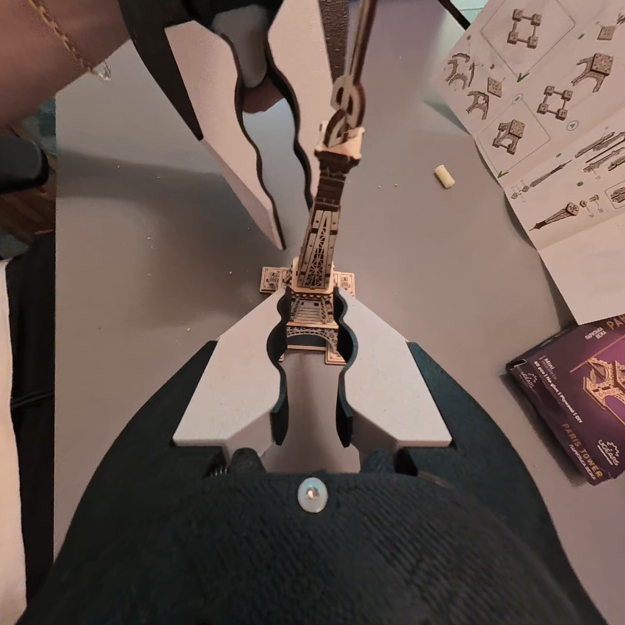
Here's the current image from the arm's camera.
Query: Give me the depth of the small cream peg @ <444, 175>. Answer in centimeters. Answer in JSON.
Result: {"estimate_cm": 28.8}
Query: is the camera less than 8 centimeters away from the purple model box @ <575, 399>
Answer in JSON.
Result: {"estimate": false}
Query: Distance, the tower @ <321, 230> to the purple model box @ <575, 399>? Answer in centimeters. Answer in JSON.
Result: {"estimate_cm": 23.6}
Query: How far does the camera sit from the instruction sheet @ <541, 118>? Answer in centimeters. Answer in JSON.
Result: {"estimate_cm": 26.7}
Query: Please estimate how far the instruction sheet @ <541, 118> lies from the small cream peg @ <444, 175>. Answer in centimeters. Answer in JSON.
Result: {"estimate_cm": 10.2}
